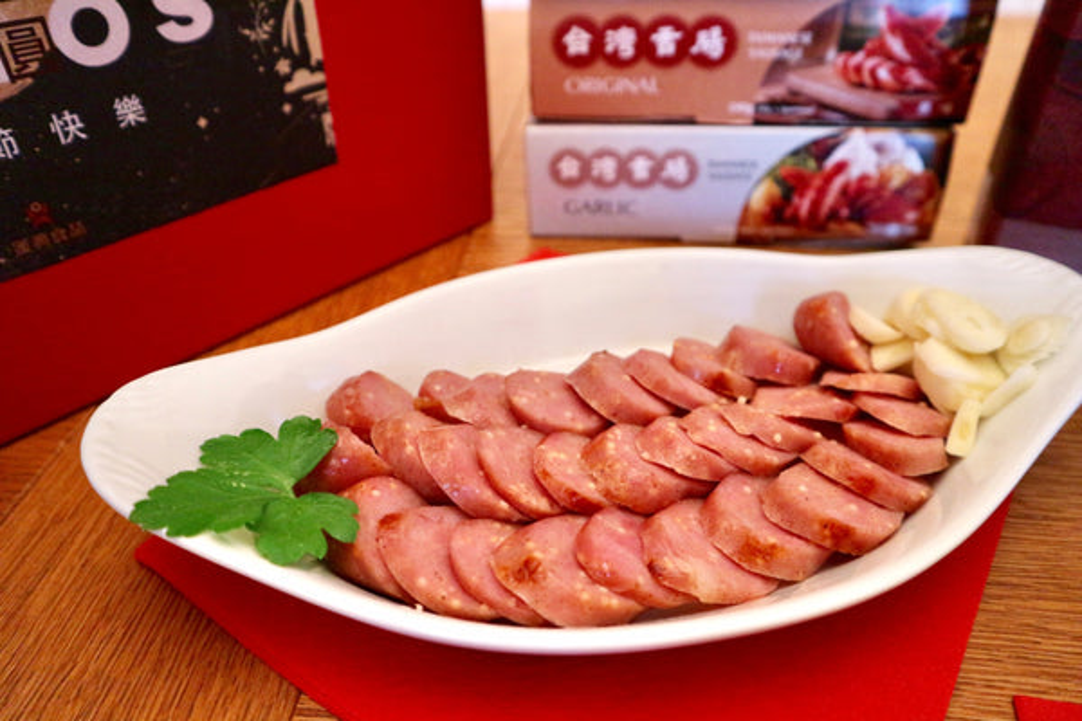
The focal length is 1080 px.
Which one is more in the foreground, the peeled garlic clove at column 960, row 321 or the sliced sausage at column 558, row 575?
sliced sausage
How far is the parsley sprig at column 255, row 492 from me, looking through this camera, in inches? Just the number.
11.1
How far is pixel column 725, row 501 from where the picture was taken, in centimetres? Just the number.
29.6
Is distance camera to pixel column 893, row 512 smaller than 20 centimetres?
No
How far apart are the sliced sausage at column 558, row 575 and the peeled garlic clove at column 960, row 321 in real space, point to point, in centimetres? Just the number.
15.2
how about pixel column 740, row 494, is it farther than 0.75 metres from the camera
No
